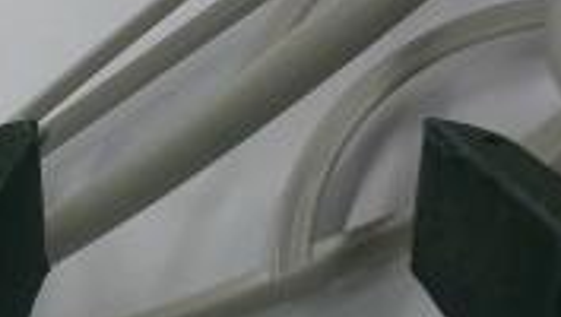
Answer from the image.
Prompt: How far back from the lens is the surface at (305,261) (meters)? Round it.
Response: 0.17 m

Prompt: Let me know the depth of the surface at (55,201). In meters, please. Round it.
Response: 0.21 m

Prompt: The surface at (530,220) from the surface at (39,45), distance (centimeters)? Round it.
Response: 22 cm

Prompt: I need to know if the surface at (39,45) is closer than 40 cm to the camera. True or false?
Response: true

